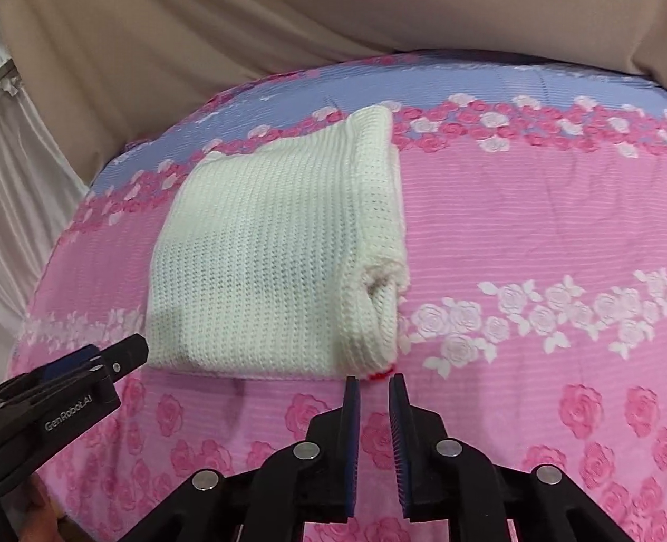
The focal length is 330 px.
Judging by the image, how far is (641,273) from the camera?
0.622 feet

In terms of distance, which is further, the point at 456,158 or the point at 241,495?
the point at 456,158

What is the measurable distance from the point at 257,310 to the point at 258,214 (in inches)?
3.10

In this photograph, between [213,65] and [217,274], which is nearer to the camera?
[217,274]

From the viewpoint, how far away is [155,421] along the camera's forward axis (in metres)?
0.250

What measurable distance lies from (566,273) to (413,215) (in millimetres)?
145

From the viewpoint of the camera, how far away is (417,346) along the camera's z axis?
0.224 m

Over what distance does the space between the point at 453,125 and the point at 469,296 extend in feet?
0.779

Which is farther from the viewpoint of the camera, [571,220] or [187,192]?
[187,192]

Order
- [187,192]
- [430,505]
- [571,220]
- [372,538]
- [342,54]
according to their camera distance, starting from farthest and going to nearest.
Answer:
[342,54], [187,192], [571,220], [372,538], [430,505]

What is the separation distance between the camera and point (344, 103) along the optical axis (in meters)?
0.443

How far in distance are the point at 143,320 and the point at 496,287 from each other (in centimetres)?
35.3

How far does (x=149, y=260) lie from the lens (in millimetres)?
374

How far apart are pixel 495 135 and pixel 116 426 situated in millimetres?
530

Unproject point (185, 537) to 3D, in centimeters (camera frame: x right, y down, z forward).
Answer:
(-3.3, 5.3, 4.5)

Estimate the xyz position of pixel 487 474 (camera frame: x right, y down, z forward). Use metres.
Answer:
(0.035, 0.047, 0.059)

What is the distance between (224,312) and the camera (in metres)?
0.229

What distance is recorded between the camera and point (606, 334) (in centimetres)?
17.9

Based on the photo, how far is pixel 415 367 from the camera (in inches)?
8.50

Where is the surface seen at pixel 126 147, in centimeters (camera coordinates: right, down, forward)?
(-56.4, -34.5, 70.9)

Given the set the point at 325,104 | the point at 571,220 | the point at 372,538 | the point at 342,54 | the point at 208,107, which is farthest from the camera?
the point at 208,107

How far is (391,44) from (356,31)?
0.235ft

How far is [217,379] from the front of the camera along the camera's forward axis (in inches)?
10.04
